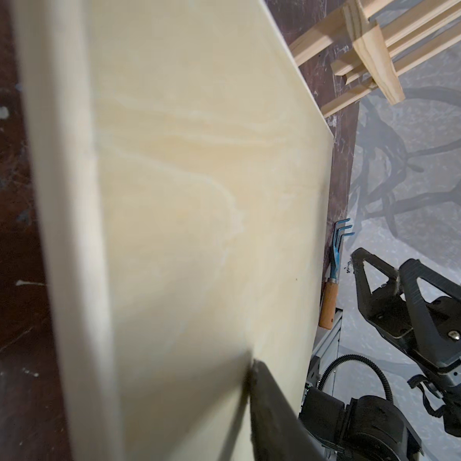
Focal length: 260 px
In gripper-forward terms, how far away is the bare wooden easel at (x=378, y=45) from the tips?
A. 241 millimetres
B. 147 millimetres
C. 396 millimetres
B
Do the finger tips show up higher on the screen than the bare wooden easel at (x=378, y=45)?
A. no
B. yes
A
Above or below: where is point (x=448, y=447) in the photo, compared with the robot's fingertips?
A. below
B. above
A
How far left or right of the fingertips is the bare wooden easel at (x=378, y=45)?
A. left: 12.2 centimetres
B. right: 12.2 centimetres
B
